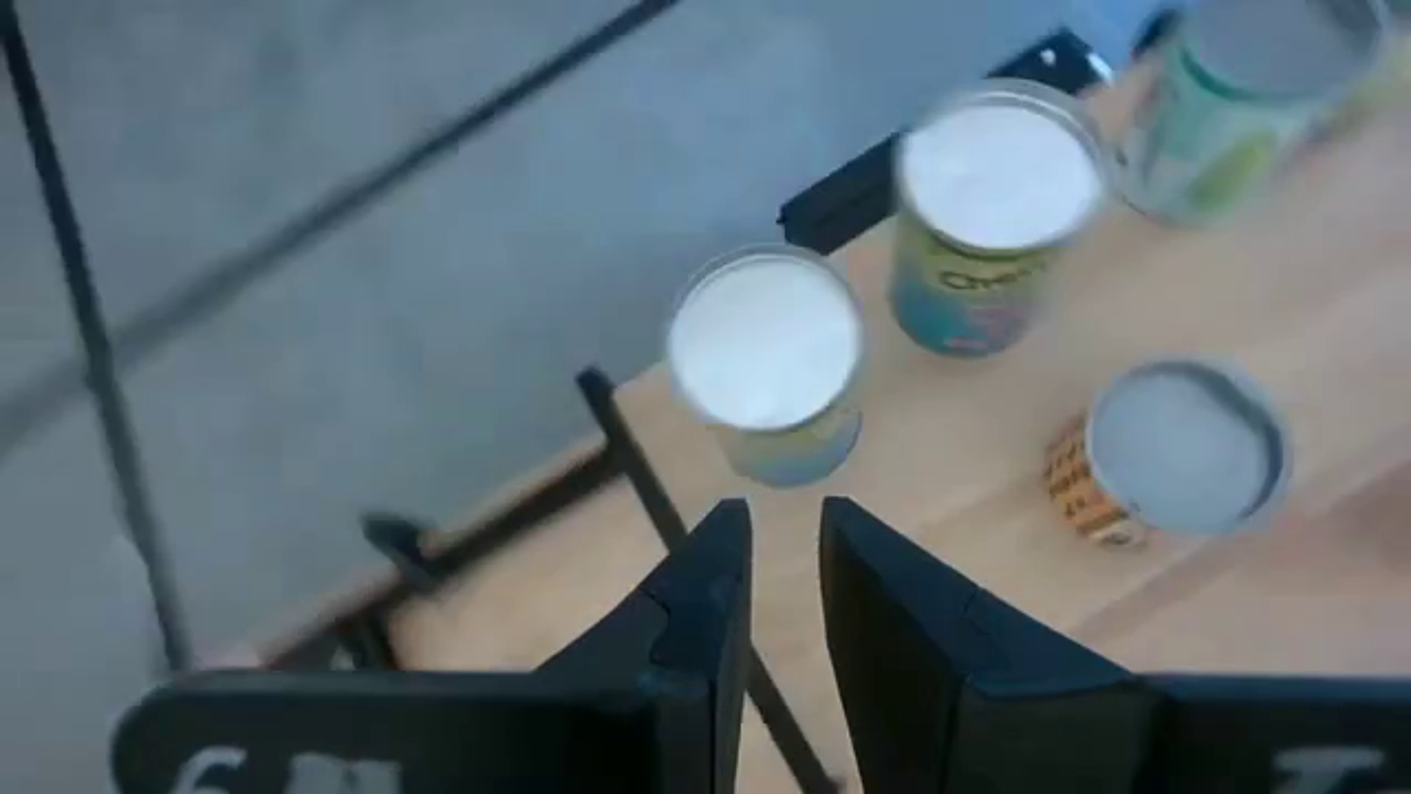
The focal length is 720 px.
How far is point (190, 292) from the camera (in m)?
1.750
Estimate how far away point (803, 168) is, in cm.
151.1
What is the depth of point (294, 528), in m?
1.487
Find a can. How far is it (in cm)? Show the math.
Position in the image: (1173, 455)
Opposite edges: (1156, 363), (1174, 530)
Size in pixels = √((1174 - 1156)² + (530 - 363)²) = 168 px
Real size ≈ 6.0 cm
Distance = focal length · real size / size in pixels = 720 · 6.0 / 168 = 25.7 cm
